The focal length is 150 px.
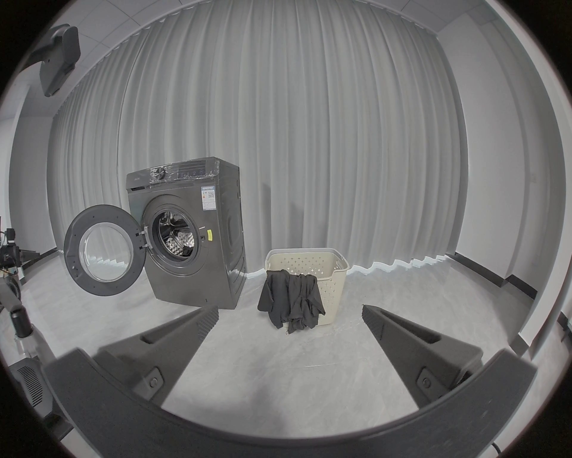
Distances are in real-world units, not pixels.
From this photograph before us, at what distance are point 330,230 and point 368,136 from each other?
29.68 inches

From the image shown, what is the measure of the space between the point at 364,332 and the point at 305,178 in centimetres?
99.4

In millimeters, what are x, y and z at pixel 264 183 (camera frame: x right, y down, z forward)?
(-157, -326, 1078)

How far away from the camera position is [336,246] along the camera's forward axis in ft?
3.832

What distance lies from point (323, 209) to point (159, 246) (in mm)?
1106

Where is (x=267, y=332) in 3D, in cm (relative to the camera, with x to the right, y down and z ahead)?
(-9.7, 53.2, 70.2)

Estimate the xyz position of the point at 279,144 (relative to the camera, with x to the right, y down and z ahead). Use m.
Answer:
(-0.046, -0.578, 0.985)

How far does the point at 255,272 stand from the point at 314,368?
0.864 m

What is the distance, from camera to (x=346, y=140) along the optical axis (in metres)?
0.956

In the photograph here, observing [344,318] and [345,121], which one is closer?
[344,318]

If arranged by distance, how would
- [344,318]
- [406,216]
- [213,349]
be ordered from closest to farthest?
1. [213,349]
2. [344,318]
3. [406,216]

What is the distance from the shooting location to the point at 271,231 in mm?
1119

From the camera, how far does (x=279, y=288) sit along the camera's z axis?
60.8 centimetres

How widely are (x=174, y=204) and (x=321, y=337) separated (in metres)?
0.985

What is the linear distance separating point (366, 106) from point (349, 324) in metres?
1.452

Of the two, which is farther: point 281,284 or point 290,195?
point 290,195

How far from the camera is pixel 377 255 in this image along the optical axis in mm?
1222

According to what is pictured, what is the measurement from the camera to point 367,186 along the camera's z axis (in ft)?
3.460

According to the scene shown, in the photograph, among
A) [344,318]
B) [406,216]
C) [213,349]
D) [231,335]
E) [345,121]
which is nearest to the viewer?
[213,349]

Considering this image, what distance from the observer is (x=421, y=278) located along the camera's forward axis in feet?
3.378

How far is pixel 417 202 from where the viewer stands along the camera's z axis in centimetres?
107.5

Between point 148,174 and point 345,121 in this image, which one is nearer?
point 148,174

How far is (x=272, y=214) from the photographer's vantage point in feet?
3.560
